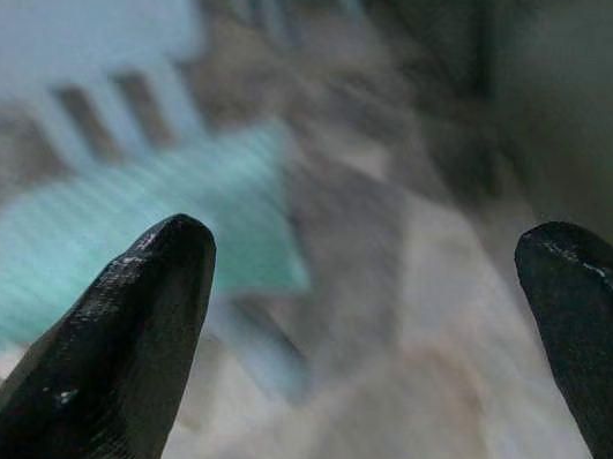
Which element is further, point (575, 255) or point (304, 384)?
point (304, 384)

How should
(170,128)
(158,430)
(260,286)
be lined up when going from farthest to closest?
(170,128), (260,286), (158,430)

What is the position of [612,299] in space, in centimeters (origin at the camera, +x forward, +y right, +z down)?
(6.8, 4.6, 1.1)

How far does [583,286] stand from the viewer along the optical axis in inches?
2.96

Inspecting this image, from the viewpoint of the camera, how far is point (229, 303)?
570mm

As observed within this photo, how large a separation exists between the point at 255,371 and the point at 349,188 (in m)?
0.441

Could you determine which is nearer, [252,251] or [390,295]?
[252,251]

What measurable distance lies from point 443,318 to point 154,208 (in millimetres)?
508

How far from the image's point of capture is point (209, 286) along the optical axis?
0.106 metres

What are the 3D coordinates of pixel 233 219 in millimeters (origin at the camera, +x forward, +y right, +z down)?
(532, -81, -11)

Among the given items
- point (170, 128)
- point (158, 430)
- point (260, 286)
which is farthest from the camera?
point (170, 128)

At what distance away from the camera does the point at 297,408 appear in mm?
776

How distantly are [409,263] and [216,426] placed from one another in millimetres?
430

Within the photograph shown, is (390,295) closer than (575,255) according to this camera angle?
No

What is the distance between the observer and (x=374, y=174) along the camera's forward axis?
3.219 ft

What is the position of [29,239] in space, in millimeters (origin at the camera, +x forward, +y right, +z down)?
(583, -336, 11)

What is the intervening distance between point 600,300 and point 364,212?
0.866 metres

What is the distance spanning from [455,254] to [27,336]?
0.659 meters

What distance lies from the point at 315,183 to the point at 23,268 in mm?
586

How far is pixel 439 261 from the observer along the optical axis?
840mm

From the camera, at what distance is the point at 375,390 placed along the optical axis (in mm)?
763

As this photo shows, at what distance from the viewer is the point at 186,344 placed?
87mm

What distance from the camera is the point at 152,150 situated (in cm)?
69.9
